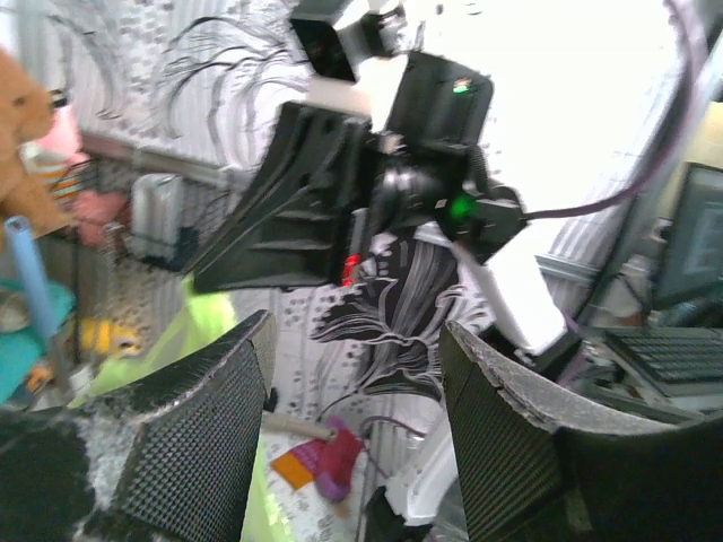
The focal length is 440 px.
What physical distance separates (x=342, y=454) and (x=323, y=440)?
47 mm

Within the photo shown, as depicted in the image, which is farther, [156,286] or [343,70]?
[156,286]

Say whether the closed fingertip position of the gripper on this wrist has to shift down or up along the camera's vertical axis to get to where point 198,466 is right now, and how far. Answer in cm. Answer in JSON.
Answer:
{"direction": "down", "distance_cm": 2.0}

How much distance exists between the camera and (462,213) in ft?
1.11

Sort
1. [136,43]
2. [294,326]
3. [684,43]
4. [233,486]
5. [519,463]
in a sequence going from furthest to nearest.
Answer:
[294,326], [136,43], [684,43], [233,486], [519,463]

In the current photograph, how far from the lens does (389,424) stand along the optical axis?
0.95 m

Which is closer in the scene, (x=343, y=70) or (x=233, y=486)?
(x=233, y=486)

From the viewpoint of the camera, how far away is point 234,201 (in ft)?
2.60

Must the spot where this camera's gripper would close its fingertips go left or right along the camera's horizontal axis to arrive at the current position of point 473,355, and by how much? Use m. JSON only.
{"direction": "right", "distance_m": 0.029}

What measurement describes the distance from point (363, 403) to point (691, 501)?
0.95 m

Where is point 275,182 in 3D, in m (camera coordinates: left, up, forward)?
(0.050, 0.055, 0.254)

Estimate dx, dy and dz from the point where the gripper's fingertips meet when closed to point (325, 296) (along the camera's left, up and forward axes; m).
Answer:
(0.068, -0.020, 0.717)

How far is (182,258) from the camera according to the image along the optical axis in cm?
72.3

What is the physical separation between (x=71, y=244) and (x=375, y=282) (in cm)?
51.9

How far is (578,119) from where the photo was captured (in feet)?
2.23

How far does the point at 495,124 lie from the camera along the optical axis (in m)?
0.70

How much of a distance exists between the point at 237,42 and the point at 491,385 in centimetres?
76.8

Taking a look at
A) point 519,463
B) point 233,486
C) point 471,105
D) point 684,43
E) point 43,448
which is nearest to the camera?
point 43,448

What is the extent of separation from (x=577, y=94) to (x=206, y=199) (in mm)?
638

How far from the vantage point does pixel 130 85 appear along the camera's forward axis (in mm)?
750

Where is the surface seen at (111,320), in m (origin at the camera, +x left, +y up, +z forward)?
(0.546, -0.091, 0.951)

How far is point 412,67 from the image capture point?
0.963 ft

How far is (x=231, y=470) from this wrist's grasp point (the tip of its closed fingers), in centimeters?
6.3

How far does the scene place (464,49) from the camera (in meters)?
0.67

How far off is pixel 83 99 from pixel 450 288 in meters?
0.74

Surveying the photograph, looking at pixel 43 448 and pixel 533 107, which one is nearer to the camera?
pixel 43 448

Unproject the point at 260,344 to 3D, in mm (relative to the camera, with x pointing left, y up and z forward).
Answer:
(29, -19, 127)
